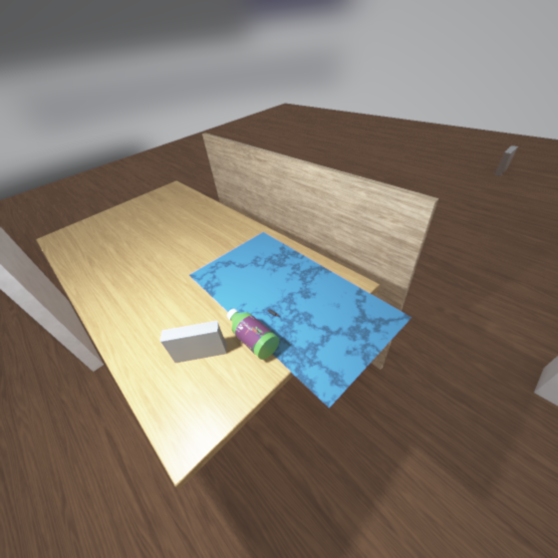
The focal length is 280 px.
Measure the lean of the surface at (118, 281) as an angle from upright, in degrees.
roughly 90°
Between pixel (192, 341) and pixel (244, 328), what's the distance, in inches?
roughly 4.7 inches
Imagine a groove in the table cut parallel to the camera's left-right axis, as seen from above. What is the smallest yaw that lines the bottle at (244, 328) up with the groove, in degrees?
roughly 47°
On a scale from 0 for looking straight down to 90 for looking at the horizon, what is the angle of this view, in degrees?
roughly 46°
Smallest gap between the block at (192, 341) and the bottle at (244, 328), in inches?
roughly 0.9 inches
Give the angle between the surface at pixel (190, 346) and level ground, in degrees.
roughly 90°
